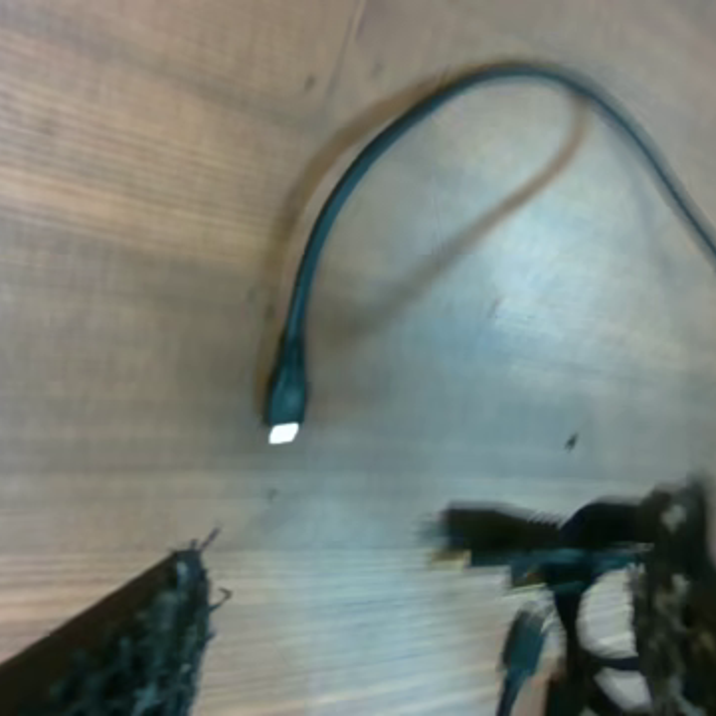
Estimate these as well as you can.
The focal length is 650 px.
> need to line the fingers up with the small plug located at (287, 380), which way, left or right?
left
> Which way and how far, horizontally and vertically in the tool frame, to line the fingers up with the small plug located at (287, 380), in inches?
left: 2.2in / down: 1.7in
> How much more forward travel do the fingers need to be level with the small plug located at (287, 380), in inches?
around 5.8in
